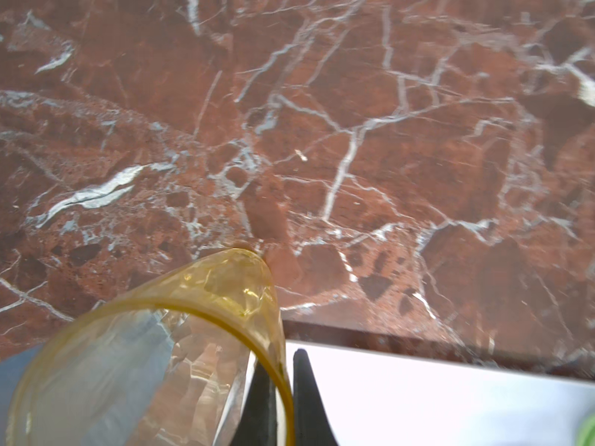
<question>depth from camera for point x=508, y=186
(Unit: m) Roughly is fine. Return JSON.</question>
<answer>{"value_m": 0.24}</answer>
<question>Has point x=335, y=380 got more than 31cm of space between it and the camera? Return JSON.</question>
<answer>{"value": false}</answer>
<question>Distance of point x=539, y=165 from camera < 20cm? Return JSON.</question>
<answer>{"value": false}</answer>
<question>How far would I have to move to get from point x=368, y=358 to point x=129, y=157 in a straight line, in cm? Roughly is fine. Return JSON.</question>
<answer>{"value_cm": 27}</answer>
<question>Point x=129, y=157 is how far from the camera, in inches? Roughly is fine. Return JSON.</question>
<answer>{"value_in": 8}</answer>
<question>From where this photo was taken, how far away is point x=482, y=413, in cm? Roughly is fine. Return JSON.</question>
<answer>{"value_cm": 23}</answer>
